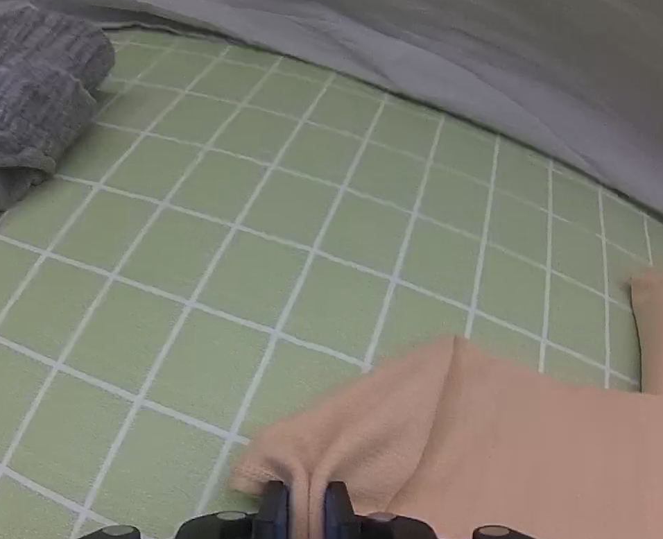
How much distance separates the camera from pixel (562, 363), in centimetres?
22.4
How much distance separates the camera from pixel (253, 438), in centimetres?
17.9
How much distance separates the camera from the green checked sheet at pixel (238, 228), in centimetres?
23.9
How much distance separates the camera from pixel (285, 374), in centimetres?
19.7
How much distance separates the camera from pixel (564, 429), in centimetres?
18.8
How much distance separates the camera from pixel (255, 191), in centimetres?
25.6
